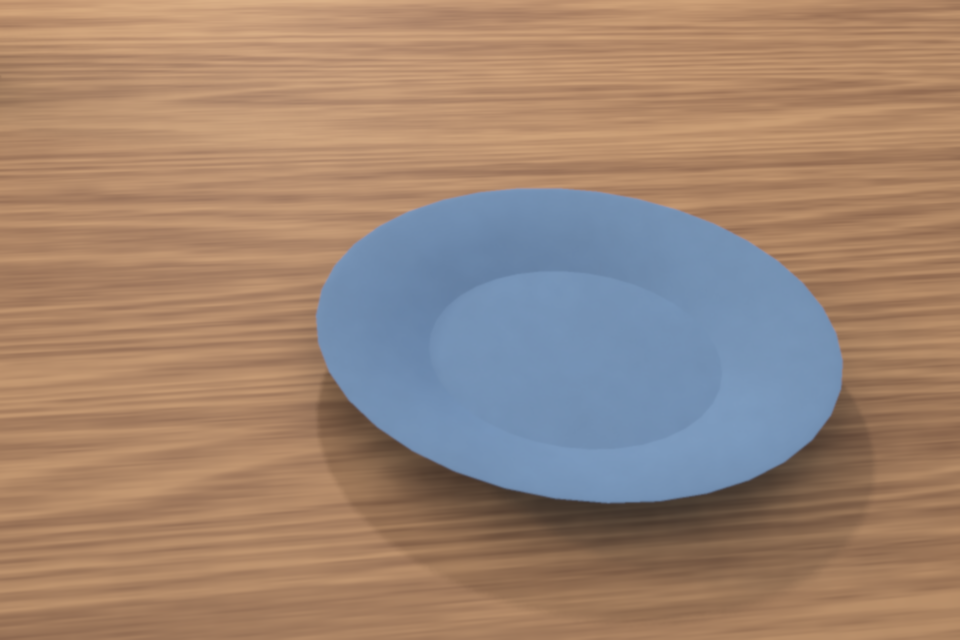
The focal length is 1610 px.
(1) Estimate depth: the plate @ (x=579, y=345).
Solution: Around 56.8 cm.
(2) Tell me how far into the scene point (x=789, y=202) sits, measured from the camera.
Solution: Around 66.7 cm.
(3) Does point (x=844, y=127) lie beyond 29 cm of the camera? Yes or no?
Solution: Yes.
(4) Does point (x=638, y=333) fall at a range of less than 40 cm from the camera? Yes or no?
Solution: No.
